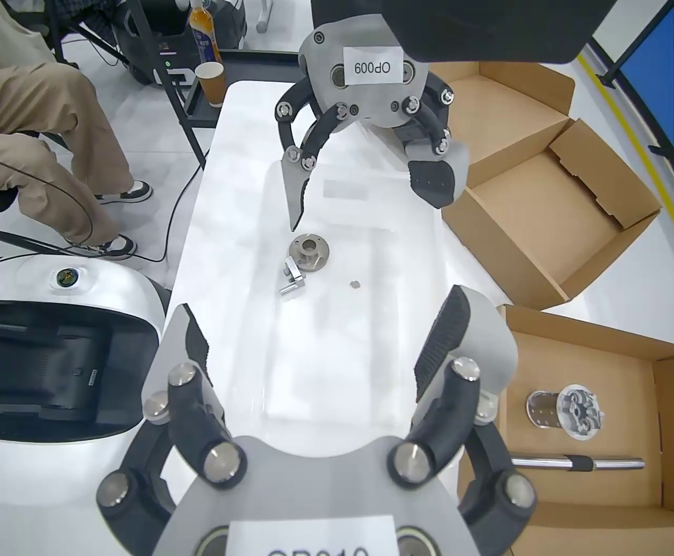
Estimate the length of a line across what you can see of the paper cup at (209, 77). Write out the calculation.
Real span ≈ 12.5 cm
Edge pixels: (208, 61), (213, 106)
Apparent span = √((213 − 208)² + (106 − 61)²) = 45 px
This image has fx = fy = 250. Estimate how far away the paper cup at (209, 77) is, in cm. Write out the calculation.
Distance = focal length × real span / apparent span = 250 × 12.5 / 45 = 69.4 cm
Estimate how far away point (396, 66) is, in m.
0.140
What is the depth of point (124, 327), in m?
0.602
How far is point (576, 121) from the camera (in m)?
0.401
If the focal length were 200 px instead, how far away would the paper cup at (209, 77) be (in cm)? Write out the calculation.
Distance = focal length × real span / apparent span = 200 × 12.5 / 45 = 55.6 cm
